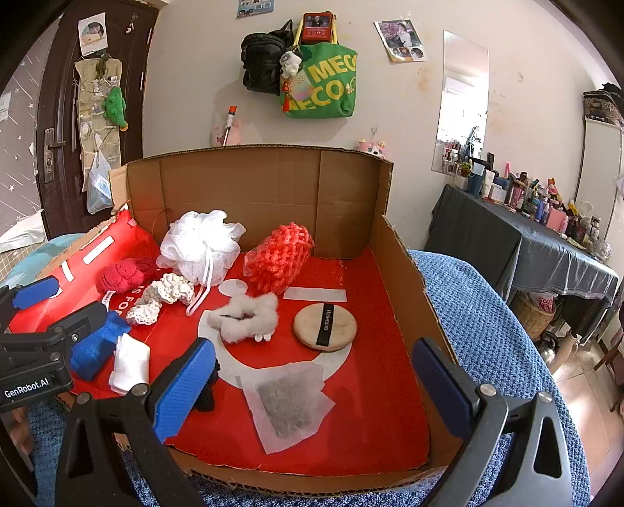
[request] To bring the round powder puff to the red knit ball, should the robot move it toward the left or the right side of the image?
[reply] Left
[request] Depth relative to the camera, the cream crochet scrunchie vs the open cardboard box near x=273, y=183: closer or farther?
[reply] Closer
[request] Someone wants to drag the open cardboard box near x=273, y=183 to the crumpled white tissue. Do they drag it right or left in the picture?
[reply] Left
[request] is the sachet down or up from the open cardboard box near x=273, y=183 in the photo? one word answer
[reply] Down
[request] Imagine sliding the sachet near x=288, y=402 to where the round powder puff near x=325, y=326 is: how far left/right, up/down and forward/back does it go, by the camera's axes?
[reply] Right 3 centimetres; up 4 centimetres; forward 6 centimetres
[request] relative to the camera, is the crumpled white tissue farther or closer than the open cardboard box near x=273, y=183?
[reply] Closer
[request] To end up at the open cardboard box near x=273, y=183, should the cream crochet scrunchie be nudged left or right?
[reply] Right
[request] The cream crochet scrunchie doesn't move. Which direction in the frame, up or down, does the open cardboard box near x=273, y=183 have to travel to reach it?
[reply] Down
